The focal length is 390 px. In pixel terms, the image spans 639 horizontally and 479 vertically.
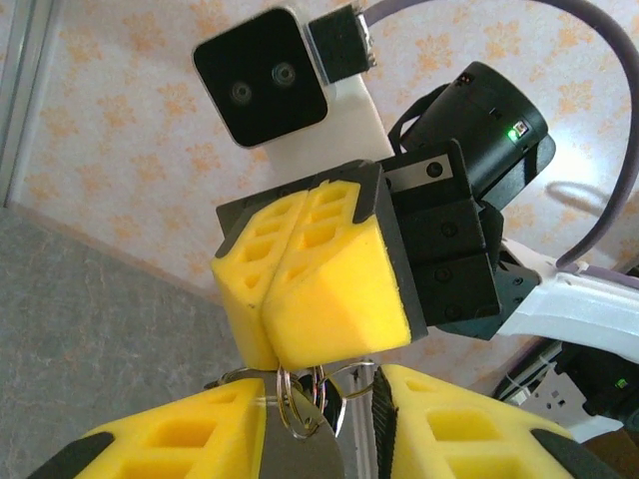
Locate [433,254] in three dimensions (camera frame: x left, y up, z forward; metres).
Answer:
(-0.045, -0.006, 0.150)

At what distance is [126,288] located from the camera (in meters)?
0.622

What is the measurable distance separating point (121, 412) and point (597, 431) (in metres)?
0.513

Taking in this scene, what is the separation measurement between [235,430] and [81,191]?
2.326ft

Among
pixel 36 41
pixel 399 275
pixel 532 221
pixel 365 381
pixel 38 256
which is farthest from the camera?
pixel 365 381

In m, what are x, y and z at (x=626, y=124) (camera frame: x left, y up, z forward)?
(-0.472, 0.176, 0.589)

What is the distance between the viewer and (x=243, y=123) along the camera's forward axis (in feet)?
0.497

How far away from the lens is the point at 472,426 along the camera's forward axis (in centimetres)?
6.4

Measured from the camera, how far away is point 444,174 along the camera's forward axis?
0.488ft

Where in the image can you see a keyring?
(299, 394)

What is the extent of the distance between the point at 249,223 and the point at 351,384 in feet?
2.256

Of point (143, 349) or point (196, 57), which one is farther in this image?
point (143, 349)

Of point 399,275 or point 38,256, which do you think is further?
point 38,256

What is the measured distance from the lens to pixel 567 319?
0.284m

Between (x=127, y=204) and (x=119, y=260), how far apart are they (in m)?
0.097

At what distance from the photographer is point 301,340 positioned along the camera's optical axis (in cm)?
8.4

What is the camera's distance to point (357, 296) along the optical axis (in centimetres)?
9.0

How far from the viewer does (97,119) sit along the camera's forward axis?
595 mm
